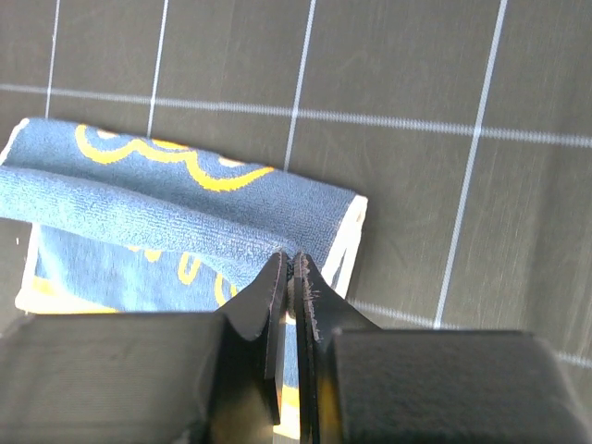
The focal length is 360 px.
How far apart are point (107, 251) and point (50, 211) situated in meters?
0.073

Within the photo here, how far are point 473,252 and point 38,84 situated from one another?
13.71 inches

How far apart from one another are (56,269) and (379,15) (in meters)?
0.290

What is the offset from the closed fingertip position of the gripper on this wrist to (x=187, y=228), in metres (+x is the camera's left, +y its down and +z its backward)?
(0.048, -0.015, -0.019)

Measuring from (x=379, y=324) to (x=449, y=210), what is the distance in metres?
0.076

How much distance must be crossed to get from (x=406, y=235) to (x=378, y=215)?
0.019 m

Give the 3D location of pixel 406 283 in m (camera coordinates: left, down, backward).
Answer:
(-0.062, 0.035, -0.206)

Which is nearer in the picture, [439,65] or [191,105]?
[439,65]

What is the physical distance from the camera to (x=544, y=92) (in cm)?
18.1

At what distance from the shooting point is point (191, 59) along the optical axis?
0.810 ft

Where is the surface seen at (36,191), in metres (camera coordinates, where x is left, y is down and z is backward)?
(0.145, -0.016, -0.200)

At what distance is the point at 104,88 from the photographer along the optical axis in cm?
27.2

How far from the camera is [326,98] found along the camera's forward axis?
21.8 cm

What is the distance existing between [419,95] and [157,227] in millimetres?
156

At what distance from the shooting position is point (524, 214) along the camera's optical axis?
18.6 cm

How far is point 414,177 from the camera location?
0.203 metres

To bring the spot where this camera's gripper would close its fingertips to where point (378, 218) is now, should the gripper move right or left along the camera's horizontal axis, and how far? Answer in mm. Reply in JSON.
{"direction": "right", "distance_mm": 50}

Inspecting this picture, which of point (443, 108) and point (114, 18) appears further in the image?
point (114, 18)

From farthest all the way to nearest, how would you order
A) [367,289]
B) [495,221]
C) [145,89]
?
[145,89] > [367,289] > [495,221]

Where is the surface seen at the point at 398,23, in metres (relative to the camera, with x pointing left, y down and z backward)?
(-0.057, -0.112, -0.203)

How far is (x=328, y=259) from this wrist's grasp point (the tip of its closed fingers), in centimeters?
3.5

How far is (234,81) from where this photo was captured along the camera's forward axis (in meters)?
0.237

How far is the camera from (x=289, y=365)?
221 millimetres

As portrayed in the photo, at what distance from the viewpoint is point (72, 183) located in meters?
0.197

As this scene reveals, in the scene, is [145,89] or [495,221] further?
[145,89]

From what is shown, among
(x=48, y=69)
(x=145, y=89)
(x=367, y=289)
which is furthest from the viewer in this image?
(x=48, y=69)

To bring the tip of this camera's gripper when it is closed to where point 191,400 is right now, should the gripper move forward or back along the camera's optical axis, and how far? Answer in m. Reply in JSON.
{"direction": "back", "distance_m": 0.112}
